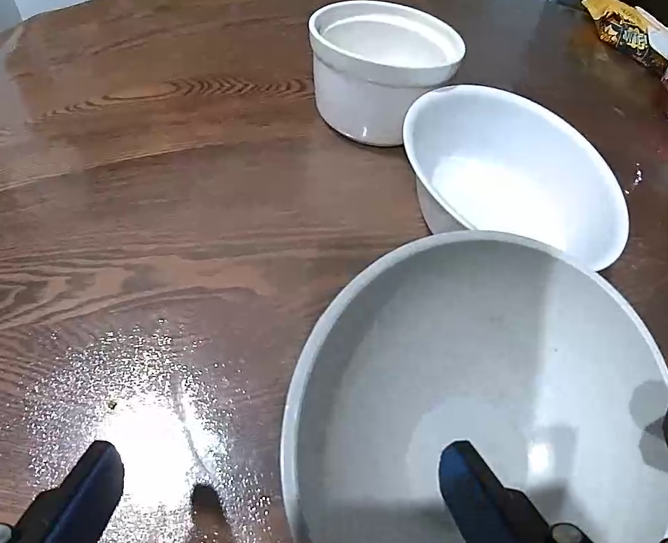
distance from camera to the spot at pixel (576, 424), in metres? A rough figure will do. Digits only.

0.15

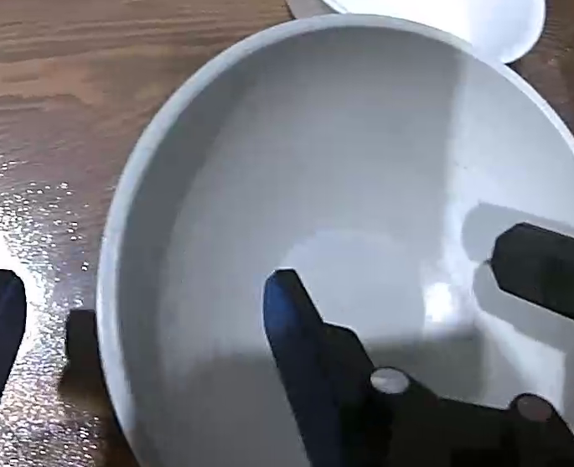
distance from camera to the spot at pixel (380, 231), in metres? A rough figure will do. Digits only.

0.17

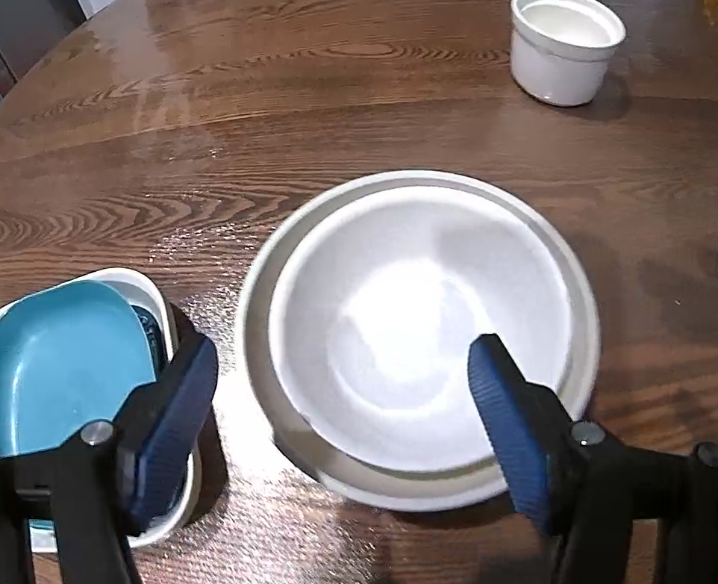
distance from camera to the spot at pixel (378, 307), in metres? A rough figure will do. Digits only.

0.23

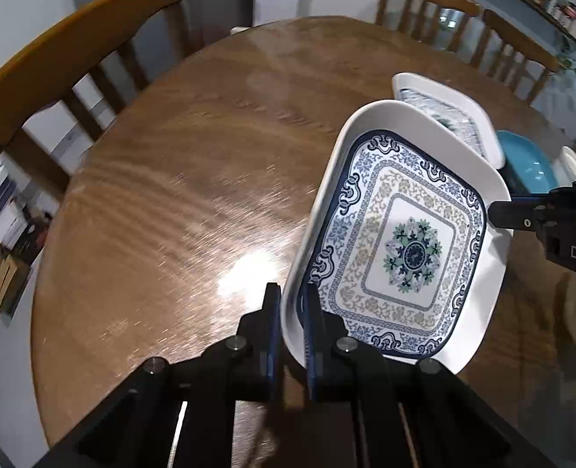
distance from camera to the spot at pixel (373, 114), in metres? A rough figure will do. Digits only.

0.13

